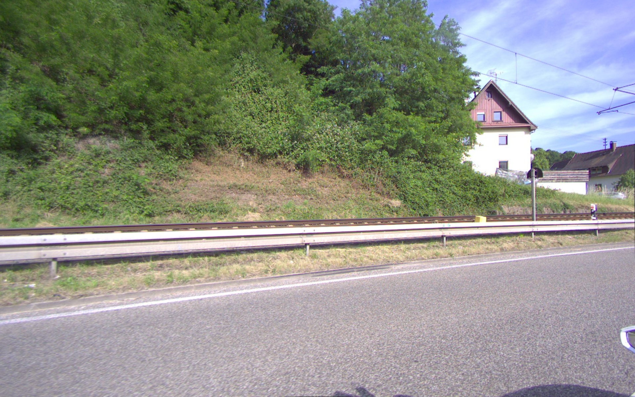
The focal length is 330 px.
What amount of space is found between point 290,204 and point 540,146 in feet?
206

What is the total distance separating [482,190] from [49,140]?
21.6m

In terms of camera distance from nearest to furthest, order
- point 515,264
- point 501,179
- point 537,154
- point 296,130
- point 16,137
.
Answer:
1. point 515,264
2. point 16,137
3. point 296,130
4. point 501,179
5. point 537,154

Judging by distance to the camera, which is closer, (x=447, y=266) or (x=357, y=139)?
(x=447, y=266)

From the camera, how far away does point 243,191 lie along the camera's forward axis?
14675 mm

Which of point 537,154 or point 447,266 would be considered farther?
point 537,154

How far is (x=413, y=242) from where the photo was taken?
809 cm

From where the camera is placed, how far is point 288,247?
6543mm

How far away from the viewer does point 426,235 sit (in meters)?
8.68

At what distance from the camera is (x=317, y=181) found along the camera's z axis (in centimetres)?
1789

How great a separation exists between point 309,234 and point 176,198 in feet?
27.7

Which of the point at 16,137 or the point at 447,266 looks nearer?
the point at 447,266

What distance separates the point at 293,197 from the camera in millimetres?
15447

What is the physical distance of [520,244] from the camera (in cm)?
938

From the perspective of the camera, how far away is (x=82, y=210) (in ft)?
35.7

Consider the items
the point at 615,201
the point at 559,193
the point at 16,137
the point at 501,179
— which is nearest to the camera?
the point at 16,137

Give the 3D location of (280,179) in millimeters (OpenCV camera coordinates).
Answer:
(-2033, -1064, 16814)

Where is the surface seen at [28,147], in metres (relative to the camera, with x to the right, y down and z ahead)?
(-10.29, -1.82, 11.49)

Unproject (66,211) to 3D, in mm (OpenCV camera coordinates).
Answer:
(-8301, 332, 10662)

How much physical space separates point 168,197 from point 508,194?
19.3 meters

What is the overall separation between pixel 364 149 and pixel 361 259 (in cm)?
1343

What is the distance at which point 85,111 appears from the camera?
1215 centimetres

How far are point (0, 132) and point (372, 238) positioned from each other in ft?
40.8
